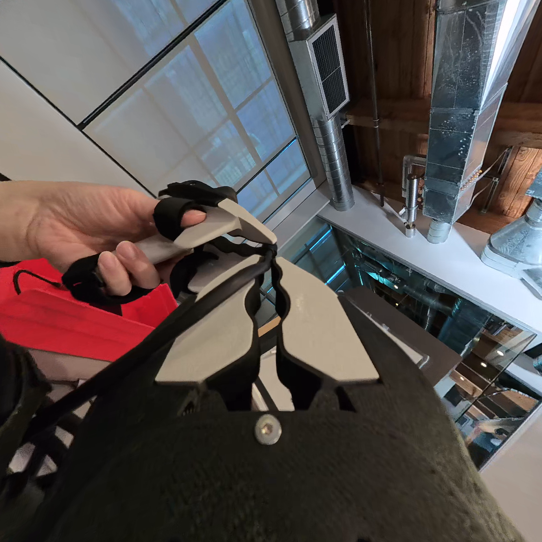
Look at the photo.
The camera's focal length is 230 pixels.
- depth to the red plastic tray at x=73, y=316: 13 in
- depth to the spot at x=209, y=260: 8 in
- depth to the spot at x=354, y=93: 112 in
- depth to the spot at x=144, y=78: 84 in
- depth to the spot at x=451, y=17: 48 in
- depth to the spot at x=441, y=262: 103 in
